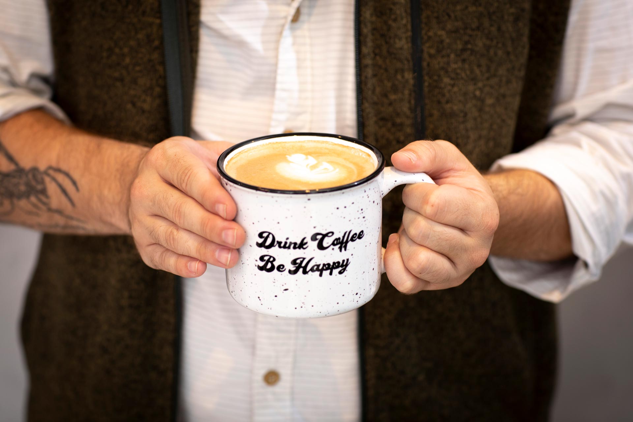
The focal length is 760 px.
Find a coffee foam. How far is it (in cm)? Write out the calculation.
Location: (300, 164)
Opposite edges: (224, 166), (376, 161)
Span in pixels = sqrt((376 - 224)^2 + (166 - 161)^2) = 152 px
True span ≈ 8.8 cm
Depth = focal length * true span / span in pixels = 760 * 8.8 / 152 = 44.0 cm
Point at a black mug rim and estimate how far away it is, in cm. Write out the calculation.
Location: (301, 191)
Opposite edges: (216, 165), (383, 162)
Span in pixels = sqrt((383 - 216)^2 + (165 - 162)^2) = 167 px
True span ≈ 9.3 cm
Depth = focal length * true span / span in pixels = 760 * 9.3 / 167 = 42.3 cm
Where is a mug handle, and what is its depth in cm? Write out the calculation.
Location: (395, 181)
Opposite edges: (382, 272), (403, 172)
Span in pixels = sqrt((403 - 382)^2 + (272 - 172)^2) = 102 px
True span ≈ 5.8 cm
Depth = focal length * true span / span in pixels = 760 * 5.8 / 102 = 43.2 cm
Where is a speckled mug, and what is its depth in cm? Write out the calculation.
Location: (311, 239)
Opposite edges: (238, 302), (392, 167)
Span in pixels = sqrt((392 - 238)^2 + (302 - 167)^2) = 205 px
True span ≈ 11.1 cm
Depth = focal length * true span / span in pixels = 760 * 11.1 / 205 = 41.2 cm
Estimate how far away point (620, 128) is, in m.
0.598
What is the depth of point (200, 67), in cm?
57.7
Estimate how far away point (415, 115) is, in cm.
55.1
